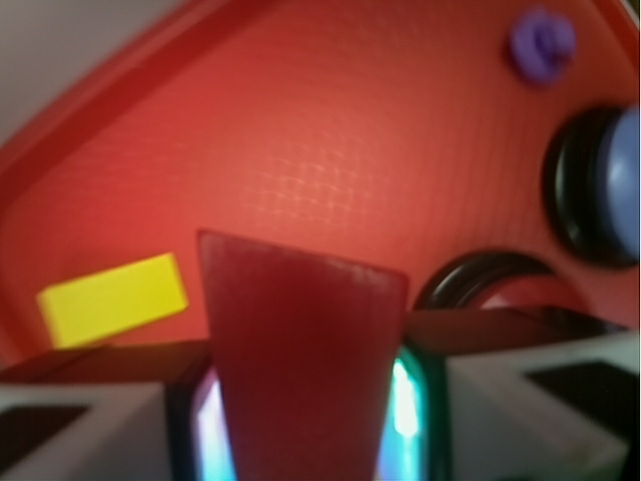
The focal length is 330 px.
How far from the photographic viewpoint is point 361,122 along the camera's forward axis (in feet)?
0.499

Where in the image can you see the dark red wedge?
(300, 361)

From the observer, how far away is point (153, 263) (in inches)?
5.86

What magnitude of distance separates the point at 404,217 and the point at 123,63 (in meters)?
0.146

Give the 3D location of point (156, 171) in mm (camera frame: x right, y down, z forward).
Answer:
(-69, -34, 152)

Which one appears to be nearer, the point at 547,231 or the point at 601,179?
the point at 601,179

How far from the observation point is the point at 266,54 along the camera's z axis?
0.149 m

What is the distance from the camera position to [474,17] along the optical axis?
0.150m

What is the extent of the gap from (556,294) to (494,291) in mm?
28

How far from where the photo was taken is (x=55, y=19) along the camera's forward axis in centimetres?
14.2

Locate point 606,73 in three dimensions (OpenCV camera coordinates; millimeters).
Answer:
(160, -91, 154)

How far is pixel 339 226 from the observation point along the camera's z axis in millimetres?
155

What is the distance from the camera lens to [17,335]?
6.04 inches

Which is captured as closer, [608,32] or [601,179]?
[601,179]

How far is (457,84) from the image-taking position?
152mm

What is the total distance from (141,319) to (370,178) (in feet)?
0.402

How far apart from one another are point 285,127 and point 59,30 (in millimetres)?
119
